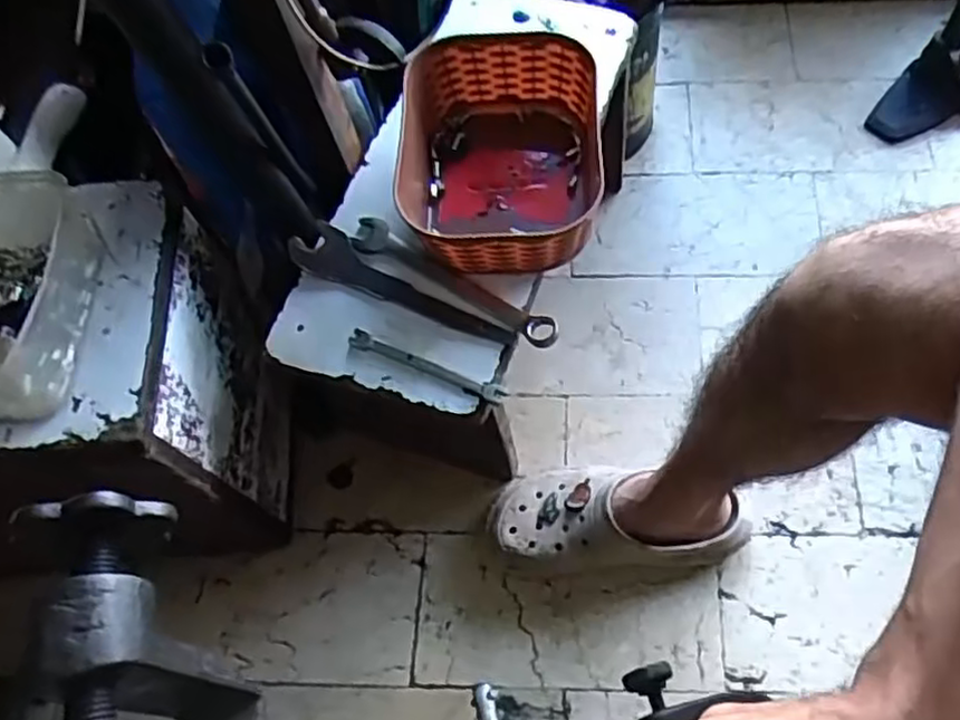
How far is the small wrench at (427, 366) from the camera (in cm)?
60.3
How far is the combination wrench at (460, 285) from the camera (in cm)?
63.7
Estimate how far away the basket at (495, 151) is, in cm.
65.1
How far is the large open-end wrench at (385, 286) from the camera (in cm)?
63.0
